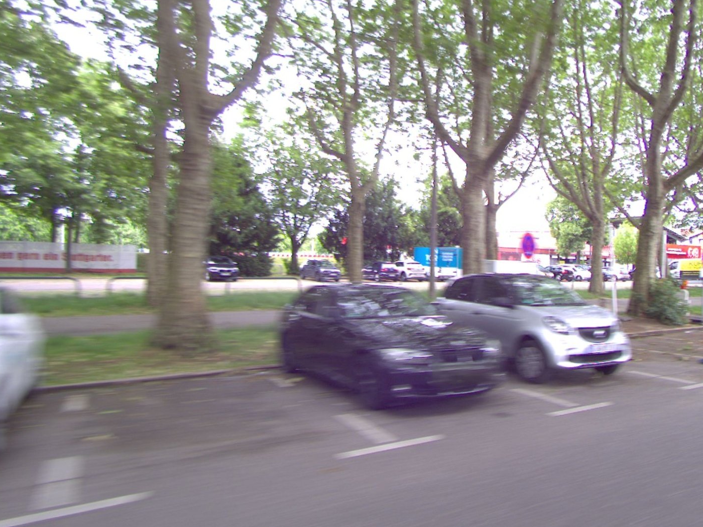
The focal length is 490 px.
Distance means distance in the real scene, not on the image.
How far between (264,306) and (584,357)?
11.5m

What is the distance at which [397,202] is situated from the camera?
1661 inches

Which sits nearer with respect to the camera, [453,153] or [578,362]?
[578,362]

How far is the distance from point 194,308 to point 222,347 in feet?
2.78

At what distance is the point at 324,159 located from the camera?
40973 mm

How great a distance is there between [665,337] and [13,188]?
37446 millimetres

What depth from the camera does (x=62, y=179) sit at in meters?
30.4

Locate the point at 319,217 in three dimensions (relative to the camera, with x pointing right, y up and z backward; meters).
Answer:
(-2.40, 3.36, -37.87)

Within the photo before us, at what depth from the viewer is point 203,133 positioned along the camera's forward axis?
932 centimetres

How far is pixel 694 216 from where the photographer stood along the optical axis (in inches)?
1455

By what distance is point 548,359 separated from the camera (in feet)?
20.9

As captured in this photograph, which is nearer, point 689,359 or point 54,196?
point 689,359

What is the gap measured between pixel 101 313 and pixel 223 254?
22.8 metres

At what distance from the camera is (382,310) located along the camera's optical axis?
7.75m

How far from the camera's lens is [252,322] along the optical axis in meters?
11.9

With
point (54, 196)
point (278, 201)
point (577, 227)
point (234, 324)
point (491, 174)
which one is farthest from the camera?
point (577, 227)

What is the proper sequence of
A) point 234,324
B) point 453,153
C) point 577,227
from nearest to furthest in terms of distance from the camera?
point 234,324, point 453,153, point 577,227

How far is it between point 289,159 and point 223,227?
7.08 meters

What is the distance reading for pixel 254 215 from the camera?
36.1 meters

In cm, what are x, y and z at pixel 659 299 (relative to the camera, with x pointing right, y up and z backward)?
(947, -105, -1429)

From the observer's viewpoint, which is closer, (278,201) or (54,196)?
(54,196)

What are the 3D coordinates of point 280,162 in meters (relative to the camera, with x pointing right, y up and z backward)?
(-5.50, 7.56, -38.79)

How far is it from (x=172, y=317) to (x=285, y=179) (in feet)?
106
